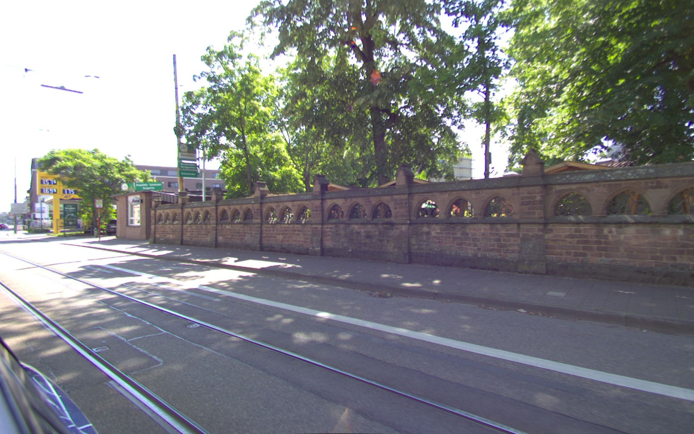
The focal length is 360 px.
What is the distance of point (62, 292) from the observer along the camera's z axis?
7581 mm

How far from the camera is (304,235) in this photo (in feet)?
43.5

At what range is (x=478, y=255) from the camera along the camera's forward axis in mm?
9149

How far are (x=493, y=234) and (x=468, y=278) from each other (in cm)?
143

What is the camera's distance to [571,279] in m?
7.52

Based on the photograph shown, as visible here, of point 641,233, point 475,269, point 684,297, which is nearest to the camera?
point 684,297

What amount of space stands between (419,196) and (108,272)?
974 centimetres

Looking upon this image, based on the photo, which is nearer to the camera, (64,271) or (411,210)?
(411,210)

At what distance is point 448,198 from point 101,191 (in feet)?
123

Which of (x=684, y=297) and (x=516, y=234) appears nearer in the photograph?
(x=684, y=297)

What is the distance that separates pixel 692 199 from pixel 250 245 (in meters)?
13.7

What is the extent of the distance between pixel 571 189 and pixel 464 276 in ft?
9.69

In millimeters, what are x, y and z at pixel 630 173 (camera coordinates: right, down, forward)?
(5819, -824, 7267)

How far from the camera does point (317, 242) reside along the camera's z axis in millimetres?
12699

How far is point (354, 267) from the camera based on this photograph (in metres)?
10.4

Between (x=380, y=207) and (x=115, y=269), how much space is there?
8.90 m

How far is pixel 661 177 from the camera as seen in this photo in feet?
22.5

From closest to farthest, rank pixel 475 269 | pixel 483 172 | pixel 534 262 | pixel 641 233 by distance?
pixel 641 233 → pixel 534 262 → pixel 475 269 → pixel 483 172

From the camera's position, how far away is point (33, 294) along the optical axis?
7.49 meters

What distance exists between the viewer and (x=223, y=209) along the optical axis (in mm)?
16946

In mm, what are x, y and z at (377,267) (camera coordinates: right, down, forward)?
(1015, 1438, 10258)

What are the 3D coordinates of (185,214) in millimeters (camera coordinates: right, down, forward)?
(-8432, -75, 19423)

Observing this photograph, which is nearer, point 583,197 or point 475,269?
point 583,197
